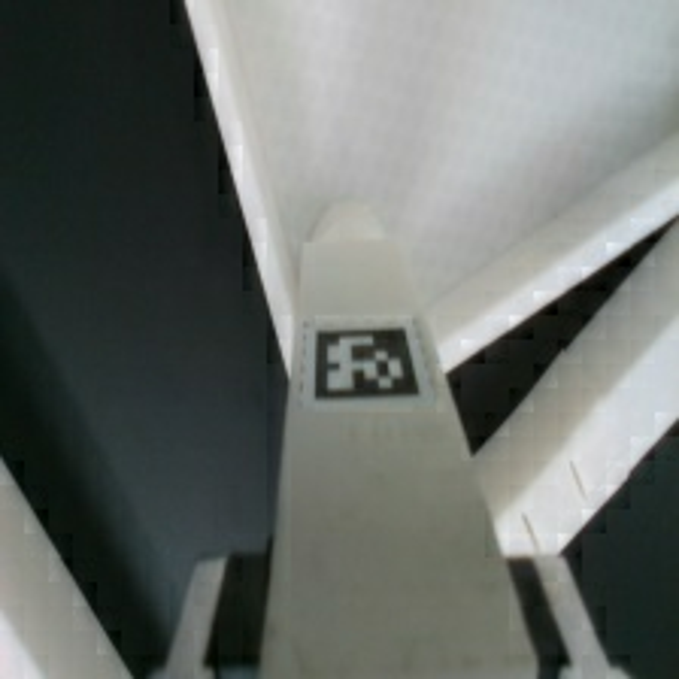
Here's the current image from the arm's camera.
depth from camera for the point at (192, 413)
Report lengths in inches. 7.8 in
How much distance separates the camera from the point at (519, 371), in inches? 7.7 in
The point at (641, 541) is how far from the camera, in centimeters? 21.3 cm
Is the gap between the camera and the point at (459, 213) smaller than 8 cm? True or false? false
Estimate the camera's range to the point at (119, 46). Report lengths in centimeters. 17.2 cm
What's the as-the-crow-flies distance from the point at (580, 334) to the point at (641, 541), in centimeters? 6.7 cm
